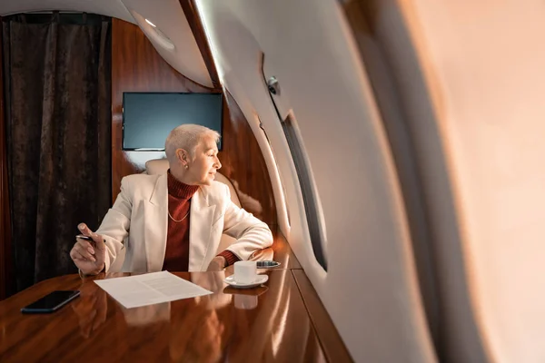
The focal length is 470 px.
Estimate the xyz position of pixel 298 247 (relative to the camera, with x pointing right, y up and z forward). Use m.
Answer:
(0.12, -0.30, 2.14)

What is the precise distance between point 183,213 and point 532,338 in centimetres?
207

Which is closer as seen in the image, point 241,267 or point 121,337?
point 121,337

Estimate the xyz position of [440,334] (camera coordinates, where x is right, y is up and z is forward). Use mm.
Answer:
(229, -208, 639)

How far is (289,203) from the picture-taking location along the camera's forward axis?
2.42 meters

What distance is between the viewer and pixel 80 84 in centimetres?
404

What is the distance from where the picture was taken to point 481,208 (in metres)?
0.51

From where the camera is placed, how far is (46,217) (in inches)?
156

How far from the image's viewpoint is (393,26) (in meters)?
0.54

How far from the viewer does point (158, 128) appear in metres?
3.71

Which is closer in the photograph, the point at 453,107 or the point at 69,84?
the point at 453,107

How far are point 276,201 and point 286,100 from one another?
88.6 inches

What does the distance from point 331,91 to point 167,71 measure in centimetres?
316

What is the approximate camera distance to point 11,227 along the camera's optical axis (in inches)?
159

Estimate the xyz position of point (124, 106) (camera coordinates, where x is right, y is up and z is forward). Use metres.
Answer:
(-1.14, 0.58, 3.62)

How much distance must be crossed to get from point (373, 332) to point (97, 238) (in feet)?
4.34

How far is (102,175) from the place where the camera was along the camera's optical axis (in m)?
3.98

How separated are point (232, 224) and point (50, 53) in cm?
250

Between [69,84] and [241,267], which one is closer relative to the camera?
[241,267]

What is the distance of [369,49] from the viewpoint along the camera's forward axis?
64cm

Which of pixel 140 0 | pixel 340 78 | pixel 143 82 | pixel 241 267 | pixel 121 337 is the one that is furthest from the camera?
pixel 143 82

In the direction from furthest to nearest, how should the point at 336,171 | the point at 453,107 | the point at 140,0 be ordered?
the point at 140,0
the point at 336,171
the point at 453,107

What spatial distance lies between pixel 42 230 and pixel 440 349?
12.9 feet
